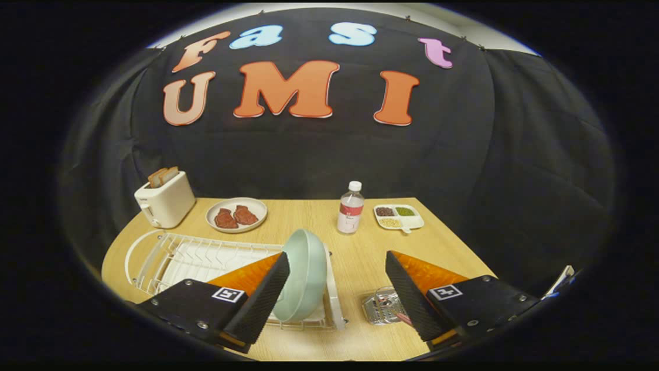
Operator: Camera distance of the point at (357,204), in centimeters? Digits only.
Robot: 46.7
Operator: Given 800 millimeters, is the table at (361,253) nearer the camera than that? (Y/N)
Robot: Y
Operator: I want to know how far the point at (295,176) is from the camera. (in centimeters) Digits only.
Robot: 70.6
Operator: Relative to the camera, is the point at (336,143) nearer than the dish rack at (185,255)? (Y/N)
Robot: N
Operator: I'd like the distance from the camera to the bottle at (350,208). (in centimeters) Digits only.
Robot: 47.1
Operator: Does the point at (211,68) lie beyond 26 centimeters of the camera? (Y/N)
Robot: Y
